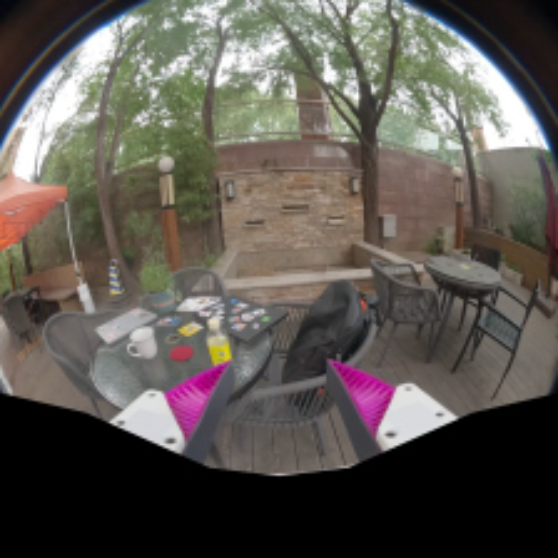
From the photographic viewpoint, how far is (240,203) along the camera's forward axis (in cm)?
336.1

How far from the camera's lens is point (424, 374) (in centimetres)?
143.8

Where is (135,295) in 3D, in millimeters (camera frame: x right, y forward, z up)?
(-2384, 3005, -287)

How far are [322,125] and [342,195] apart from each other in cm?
139.0

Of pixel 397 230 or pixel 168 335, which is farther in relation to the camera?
pixel 397 230

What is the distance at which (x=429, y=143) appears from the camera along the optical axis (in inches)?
128.83

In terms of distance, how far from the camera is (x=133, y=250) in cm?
298.2

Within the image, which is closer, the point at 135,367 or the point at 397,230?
the point at 135,367

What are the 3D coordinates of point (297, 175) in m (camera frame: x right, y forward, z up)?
(0.287, 3.336, 1.698)

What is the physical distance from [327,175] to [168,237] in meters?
2.71

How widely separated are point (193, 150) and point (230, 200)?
1.05 meters

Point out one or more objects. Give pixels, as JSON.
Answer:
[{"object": "chair", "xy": [280, 412]}]

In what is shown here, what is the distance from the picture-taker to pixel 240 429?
115.3cm

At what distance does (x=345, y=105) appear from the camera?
289.8 cm

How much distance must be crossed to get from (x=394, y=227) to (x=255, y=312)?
3889 millimetres

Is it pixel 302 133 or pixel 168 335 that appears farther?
pixel 302 133

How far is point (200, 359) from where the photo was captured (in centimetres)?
63.0

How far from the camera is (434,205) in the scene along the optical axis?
148.08 inches
